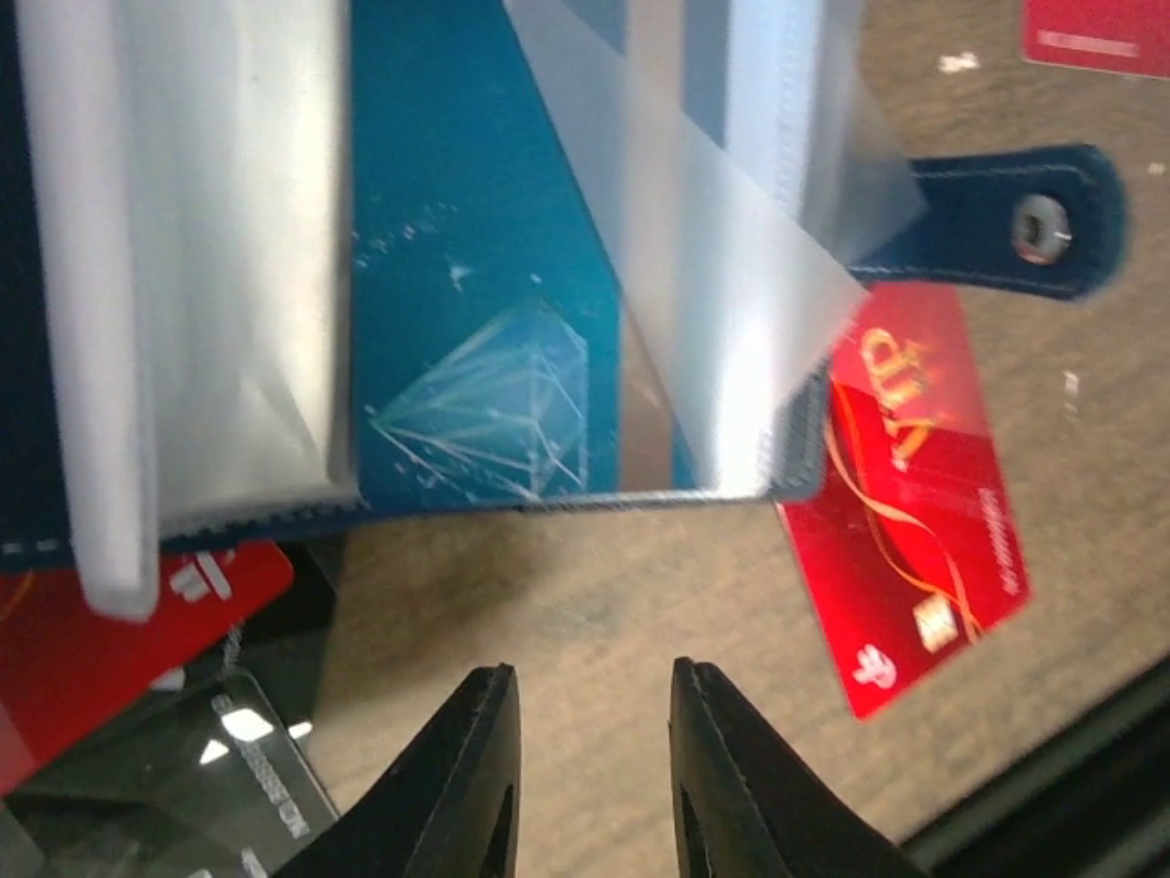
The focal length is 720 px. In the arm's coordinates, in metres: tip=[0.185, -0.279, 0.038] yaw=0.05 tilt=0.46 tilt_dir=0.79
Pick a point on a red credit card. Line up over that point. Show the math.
Red credit card: pixel (907, 547)
Going straight down, the gripper lands at: (533, 623)
Gap right in the image ≈ 0.081 m
Gap up in the image ≈ 0.005 m
Image right, in the arm's axes = (cos(yaw), sin(yaw)) = (cos(0.05), sin(0.05)) = (0.999, 0.050)
Image up, in the arm's axes = (-sin(yaw), cos(yaw)) = (-0.050, 0.999)
Move = gap right × image right + gap up × image up = 0.081 × (0.999, 0.050) + 0.005 × (-0.050, 0.999) = (0.081, 0.009) m
Goal = tip + move = (0.185, -0.279) + (0.081, 0.009) = (0.266, -0.270) m
Length of the move = √(0.081² + 0.009²) = 0.081 m
Lined up before the move (within 0.02 m)? 0.081 ≥ 0.02, so no
